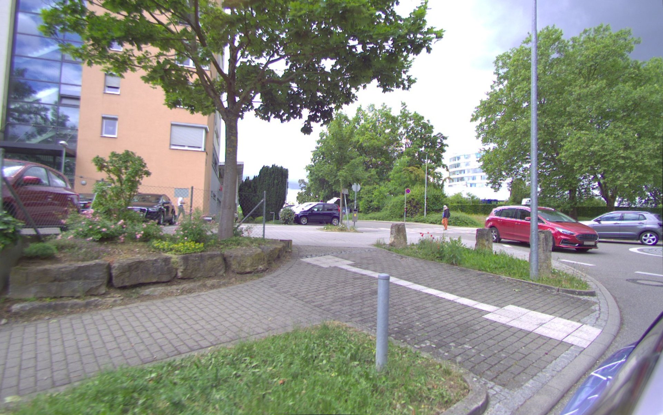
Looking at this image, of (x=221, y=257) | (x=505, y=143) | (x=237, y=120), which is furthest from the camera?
(x=505, y=143)

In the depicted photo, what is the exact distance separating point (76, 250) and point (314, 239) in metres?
7.05

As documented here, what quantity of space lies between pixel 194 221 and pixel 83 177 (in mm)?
2176

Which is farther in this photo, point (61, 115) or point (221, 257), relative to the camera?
point (61, 115)

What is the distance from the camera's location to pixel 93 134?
21.6 m

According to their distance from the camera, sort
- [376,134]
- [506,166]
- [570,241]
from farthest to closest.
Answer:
[376,134], [506,166], [570,241]

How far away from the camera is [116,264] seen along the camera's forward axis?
490 cm

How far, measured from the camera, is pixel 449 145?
44.7m

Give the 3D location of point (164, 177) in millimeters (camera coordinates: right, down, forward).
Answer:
(-10695, -1650, 22557)

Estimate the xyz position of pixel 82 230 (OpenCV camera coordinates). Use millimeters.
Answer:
(-4079, 426, 5707)

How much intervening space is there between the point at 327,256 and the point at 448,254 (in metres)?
2.92

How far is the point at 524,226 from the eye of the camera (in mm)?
13907

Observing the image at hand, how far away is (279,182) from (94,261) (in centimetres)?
2021

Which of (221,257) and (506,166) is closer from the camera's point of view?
(221,257)

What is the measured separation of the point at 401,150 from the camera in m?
47.8

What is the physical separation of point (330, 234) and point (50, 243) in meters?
10.3

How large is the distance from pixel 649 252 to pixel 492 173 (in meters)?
26.5

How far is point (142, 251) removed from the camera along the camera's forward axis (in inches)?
228

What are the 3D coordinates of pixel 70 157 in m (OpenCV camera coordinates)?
(-16.08, -2.80, 21.53)

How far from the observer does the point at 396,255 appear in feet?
27.6

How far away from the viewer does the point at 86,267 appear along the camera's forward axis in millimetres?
4694

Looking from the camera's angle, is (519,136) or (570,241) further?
(519,136)

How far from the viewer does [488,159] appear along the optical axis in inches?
1445
